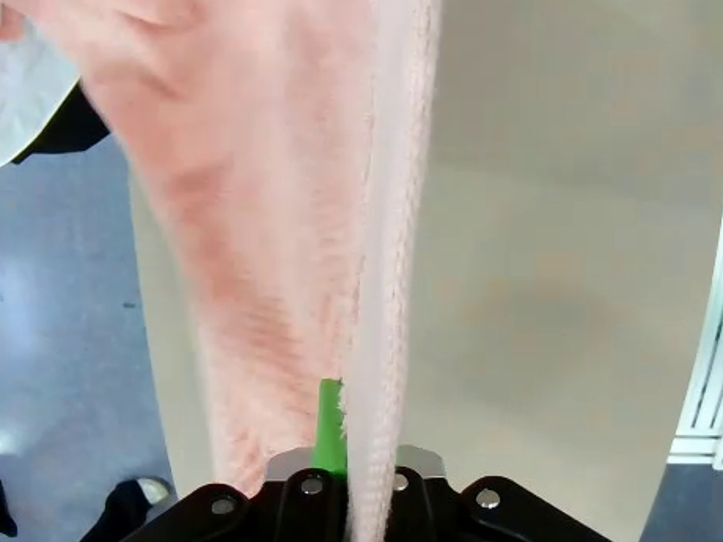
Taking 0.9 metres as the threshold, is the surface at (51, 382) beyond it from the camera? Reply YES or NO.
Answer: YES.
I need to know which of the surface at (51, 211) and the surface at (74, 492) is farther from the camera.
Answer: The surface at (74, 492).
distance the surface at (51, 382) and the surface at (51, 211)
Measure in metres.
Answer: ~0.68 metres.
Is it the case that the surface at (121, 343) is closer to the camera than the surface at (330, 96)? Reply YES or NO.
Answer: NO.
